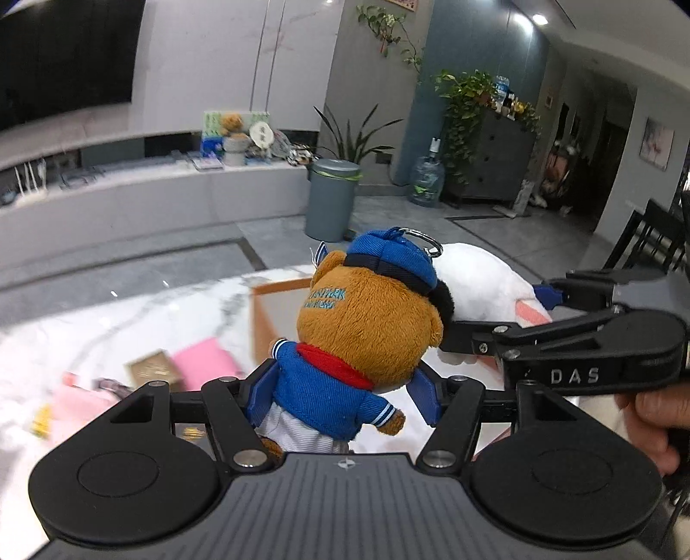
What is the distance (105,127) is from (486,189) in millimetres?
3008

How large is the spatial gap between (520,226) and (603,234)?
1724mm

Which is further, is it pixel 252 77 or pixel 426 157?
pixel 426 157

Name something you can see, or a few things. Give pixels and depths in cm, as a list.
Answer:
- gold box (151, 368): 32.2 cm
- pink wallet (207, 362): 37.9 cm
- blurred pink pouch (82, 401): 22.1 cm
- brown bear plush (367, 328): 12.5 cm

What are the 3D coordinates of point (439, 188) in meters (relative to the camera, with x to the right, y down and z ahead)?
(0.773, -0.815, 2.481)

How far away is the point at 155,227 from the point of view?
4.723ft

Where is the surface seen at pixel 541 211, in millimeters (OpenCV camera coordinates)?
(2665, -1044, 3704)

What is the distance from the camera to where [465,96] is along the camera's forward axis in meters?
2.123

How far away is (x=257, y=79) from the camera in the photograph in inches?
59.44

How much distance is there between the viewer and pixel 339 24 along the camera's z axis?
1513 millimetres

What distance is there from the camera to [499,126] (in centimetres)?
233.9

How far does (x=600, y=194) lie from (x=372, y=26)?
4.468 metres

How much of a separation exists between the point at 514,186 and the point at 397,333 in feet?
11.611

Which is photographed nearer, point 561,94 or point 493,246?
point 493,246

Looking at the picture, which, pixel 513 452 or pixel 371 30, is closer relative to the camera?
pixel 513 452

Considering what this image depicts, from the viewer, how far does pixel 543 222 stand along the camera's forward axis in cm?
317.1

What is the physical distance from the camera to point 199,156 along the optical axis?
5.288 feet

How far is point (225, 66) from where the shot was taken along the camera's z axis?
1362mm
